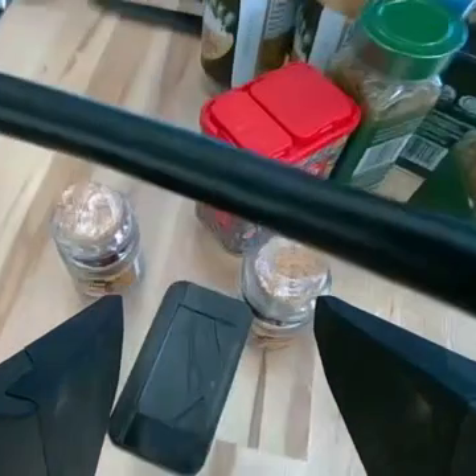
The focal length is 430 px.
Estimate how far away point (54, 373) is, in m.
0.07
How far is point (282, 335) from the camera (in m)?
0.20
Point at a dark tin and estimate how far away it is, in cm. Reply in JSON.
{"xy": [184, 360], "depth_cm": 13.6}
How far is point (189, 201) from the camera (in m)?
0.27
